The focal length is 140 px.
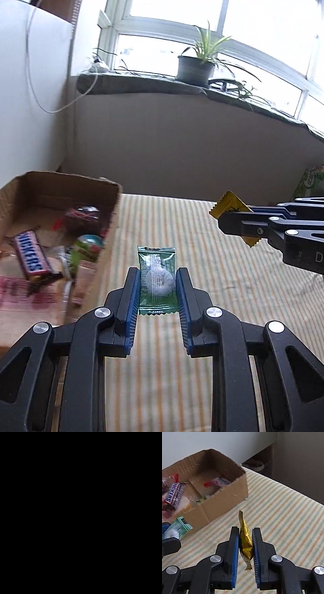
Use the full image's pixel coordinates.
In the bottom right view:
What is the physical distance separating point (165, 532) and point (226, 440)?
43.9 cm

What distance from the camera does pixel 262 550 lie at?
0.091m

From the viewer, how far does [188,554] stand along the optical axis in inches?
9.07

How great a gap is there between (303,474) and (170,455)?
663 millimetres

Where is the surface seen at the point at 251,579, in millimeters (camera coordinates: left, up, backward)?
(-12, -102, -199)

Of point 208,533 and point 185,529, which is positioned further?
point 208,533

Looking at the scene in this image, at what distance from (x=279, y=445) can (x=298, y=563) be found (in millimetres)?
688

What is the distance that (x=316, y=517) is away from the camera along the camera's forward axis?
0.246 metres

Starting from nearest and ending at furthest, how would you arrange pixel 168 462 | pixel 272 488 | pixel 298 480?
pixel 272 488 < pixel 168 462 < pixel 298 480

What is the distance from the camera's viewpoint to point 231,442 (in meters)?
0.495

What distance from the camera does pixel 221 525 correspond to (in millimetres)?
263

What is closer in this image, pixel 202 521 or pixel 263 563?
pixel 263 563

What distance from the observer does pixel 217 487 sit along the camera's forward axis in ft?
0.911

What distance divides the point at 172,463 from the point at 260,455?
22.23 inches

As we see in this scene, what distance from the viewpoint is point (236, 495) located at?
0.871ft

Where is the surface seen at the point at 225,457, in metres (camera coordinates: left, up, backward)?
(0.041, 0.124, -0.298)

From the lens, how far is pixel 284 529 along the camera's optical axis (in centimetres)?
24.2

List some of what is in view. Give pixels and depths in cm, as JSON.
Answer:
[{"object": "striped cloth", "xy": [311, 545], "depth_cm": 21.6}, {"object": "gold-yellow wrapped sweet", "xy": [246, 541], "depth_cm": 10.4}, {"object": "green packet", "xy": [179, 527], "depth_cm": 14.4}]
